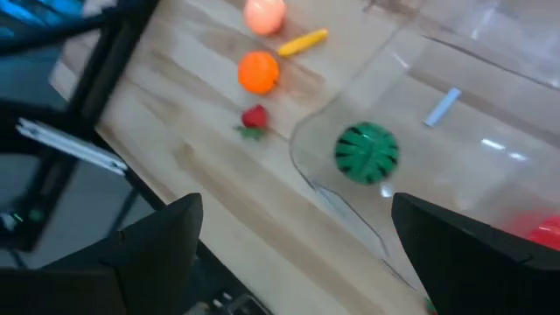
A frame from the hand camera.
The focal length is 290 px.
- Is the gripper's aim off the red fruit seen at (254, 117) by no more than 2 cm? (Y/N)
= N.
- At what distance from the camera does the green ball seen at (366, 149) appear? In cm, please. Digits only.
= 26.9
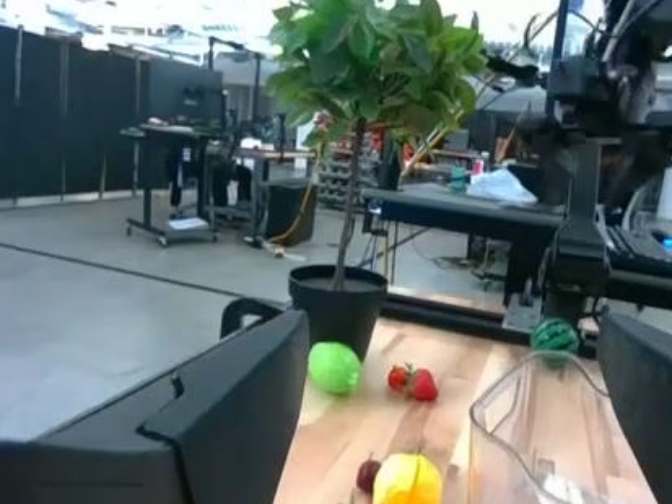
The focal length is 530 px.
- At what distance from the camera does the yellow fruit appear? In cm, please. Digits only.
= 37.1
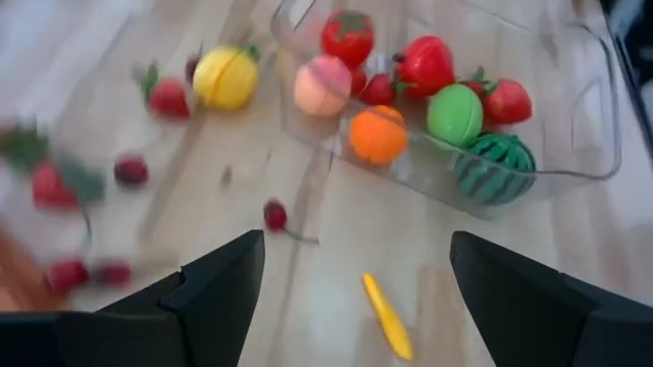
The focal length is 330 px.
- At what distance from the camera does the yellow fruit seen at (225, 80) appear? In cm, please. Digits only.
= 27.7
